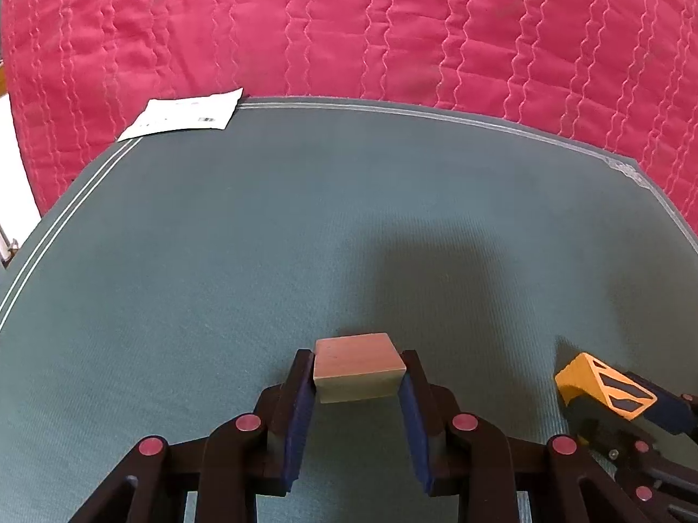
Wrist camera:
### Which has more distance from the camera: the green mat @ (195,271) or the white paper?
The white paper

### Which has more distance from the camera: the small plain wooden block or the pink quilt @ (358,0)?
The pink quilt

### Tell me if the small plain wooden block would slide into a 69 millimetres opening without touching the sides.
Yes

